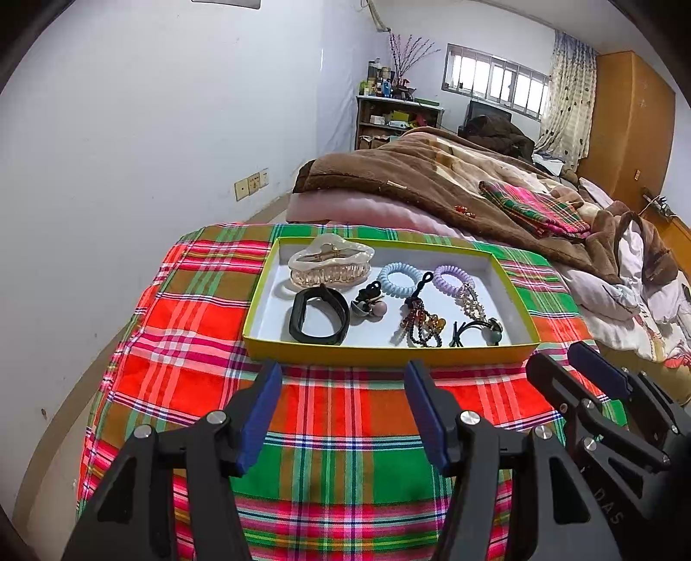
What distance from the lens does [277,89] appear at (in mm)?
1013

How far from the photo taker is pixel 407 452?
0.558 ft

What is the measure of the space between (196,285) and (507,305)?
368mm

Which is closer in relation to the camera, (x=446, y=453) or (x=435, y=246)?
(x=446, y=453)

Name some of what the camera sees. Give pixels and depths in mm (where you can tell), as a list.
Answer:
- brown blanket [432, 173]: 629 mm
- black band [320, 315]
- black hair tie [475, 332]
- blue coil tie [400, 278]
- yellow-rimmed box lid [389, 356]: 209 mm
- purple coil tie [454, 278]

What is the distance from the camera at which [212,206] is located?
3.245 feet

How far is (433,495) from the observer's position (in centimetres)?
14.4

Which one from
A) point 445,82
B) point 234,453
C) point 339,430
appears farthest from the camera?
point 445,82

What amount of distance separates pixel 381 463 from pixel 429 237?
0.317m

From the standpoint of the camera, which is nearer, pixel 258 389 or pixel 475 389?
pixel 258 389

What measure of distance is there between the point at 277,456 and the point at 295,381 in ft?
0.216

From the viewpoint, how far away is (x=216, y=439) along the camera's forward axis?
0.065 metres

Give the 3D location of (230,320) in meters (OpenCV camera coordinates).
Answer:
(-0.111, 0.024, 0.250)

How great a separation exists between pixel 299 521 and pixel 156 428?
0.441 ft

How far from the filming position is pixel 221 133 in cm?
85.8

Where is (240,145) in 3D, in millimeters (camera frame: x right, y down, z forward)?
(-450, -680, 988)

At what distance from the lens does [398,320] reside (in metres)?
0.262

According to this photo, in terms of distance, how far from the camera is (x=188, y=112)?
0.661m
